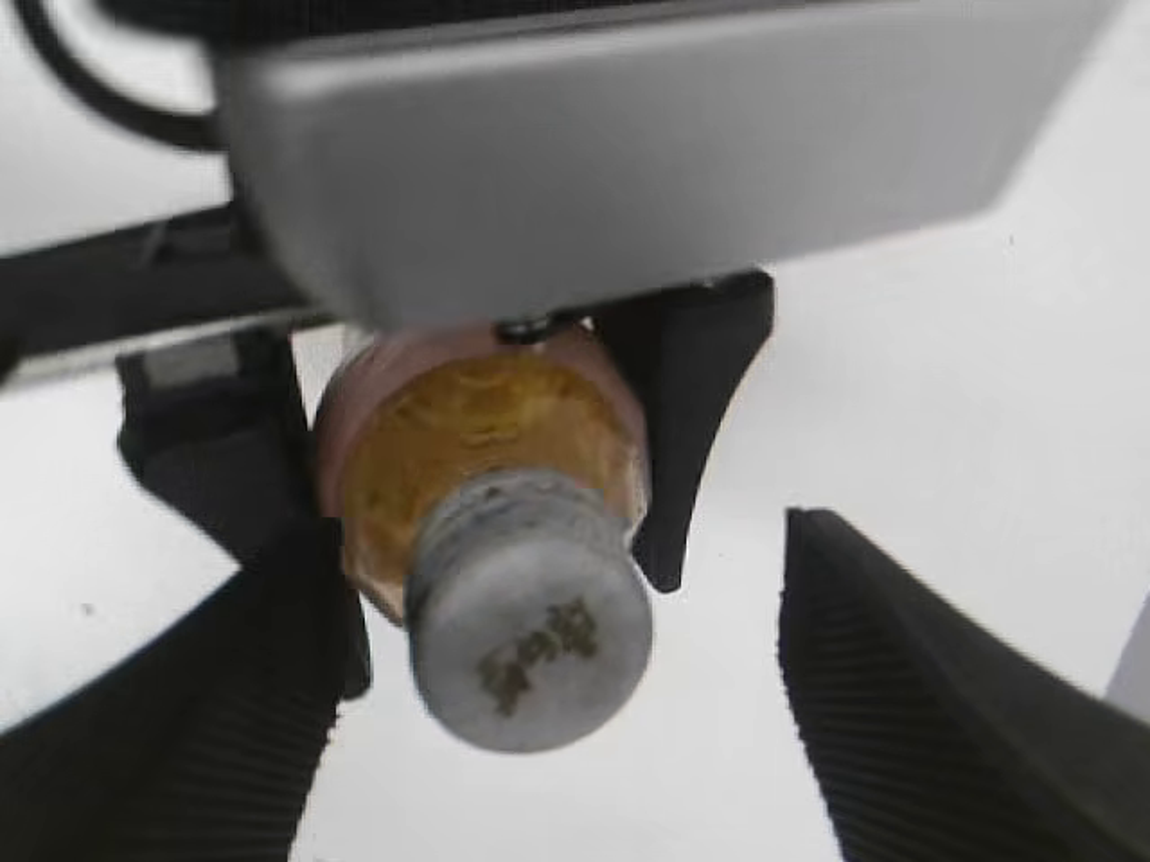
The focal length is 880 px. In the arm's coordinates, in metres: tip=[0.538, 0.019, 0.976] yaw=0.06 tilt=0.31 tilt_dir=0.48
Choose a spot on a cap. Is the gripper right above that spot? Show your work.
Cap: at (525, 633)
Where the gripper would land: (571, 582)
Gap right in the picture: about -0.011 m
Gap up in the picture: about 0.004 m
Picture right, in the arm's axes = (cos(yaw), sin(yaw)) = (cos(0.06), sin(0.06)) = (0.998, 0.060)
Picture up, in the arm's axes = (-sin(yaw), cos(yaw)) = (-0.060, 0.998)
Move = gap right * picture right + gap up * picture up = -0.011 * (0.998, 0.060) + 0.004 * (-0.060, 0.998) = (-0.011, 0.003) m
Goal = tip + move = (0.538, 0.019) + (-0.011, 0.003) = (0.527, 0.022) m
Length of the move = sqrt((-0.011)^2 + 0.003^2) = 0.011 m
Lined up (within 0.02 m)? 0.011 < 0.02, so yes
